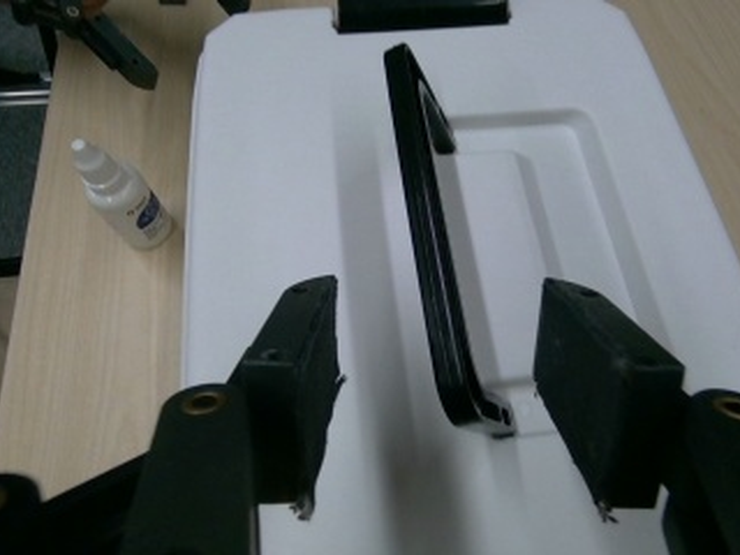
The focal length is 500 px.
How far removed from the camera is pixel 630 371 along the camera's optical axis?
2.60 inches

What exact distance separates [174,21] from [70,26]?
13.4 cm

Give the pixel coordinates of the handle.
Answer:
(424, 220)

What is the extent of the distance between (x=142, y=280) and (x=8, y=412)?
0.098m

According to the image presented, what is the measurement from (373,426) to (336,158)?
96 mm

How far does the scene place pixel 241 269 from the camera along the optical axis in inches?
6.51

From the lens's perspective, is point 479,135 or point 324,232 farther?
point 479,135

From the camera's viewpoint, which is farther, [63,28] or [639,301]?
[63,28]

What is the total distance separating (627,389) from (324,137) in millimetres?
145

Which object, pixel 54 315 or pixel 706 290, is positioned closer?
pixel 706 290

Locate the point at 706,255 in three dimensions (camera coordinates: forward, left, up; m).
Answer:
(0.166, -0.115, 0.007)

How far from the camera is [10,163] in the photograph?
3.604 feet

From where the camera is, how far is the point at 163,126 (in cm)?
35.2

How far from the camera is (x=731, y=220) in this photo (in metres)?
0.328

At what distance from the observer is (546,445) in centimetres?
12.4

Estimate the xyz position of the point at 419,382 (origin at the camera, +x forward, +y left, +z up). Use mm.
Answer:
(149, -15, -31)

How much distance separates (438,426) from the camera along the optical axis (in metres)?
0.140

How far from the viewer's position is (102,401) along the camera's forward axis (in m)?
0.280
